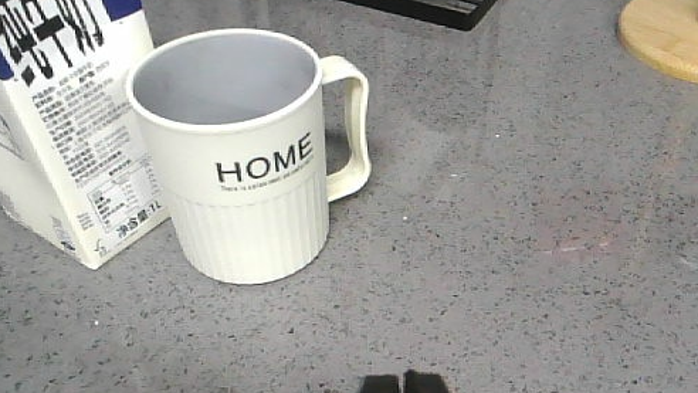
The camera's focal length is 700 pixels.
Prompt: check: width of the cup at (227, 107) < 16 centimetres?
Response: Yes

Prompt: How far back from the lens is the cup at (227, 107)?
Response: 0.352 metres

